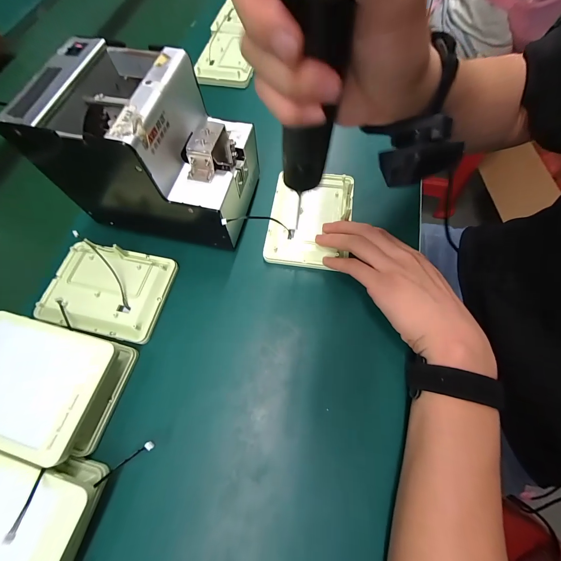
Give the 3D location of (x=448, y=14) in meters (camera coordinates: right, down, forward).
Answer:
(0.455, -0.718, 0.725)

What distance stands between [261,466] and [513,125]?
1.415 feet

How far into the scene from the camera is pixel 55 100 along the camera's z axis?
22.2 cm

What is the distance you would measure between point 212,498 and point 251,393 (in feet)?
0.29

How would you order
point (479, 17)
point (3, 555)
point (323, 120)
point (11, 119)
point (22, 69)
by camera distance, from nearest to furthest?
point (323, 120) → point (11, 119) → point (3, 555) → point (22, 69) → point (479, 17)

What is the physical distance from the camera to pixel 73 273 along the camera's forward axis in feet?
1.01

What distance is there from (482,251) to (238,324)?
402mm

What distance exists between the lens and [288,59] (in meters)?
0.13

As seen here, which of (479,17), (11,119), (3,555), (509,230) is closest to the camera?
(11,119)

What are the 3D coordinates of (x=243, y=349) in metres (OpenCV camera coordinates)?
(-0.040, 0.073, 0.287)

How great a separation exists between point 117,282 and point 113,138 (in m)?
0.16

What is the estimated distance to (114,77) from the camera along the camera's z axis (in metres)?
0.28

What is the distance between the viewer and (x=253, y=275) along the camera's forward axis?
0.32 metres

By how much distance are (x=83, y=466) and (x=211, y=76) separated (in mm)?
552

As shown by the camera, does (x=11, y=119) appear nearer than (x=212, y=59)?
Yes

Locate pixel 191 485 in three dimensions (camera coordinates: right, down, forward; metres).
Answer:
(-0.077, 0.178, 0.233)

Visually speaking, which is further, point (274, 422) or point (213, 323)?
point (213, 323)

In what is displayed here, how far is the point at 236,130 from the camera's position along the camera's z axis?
29.9cm

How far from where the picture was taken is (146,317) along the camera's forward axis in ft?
0.94

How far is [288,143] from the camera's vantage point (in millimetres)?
183

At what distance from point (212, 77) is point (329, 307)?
1.419 ft

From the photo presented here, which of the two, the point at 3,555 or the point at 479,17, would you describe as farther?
the point at 479,17

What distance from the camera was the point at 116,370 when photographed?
269 mm
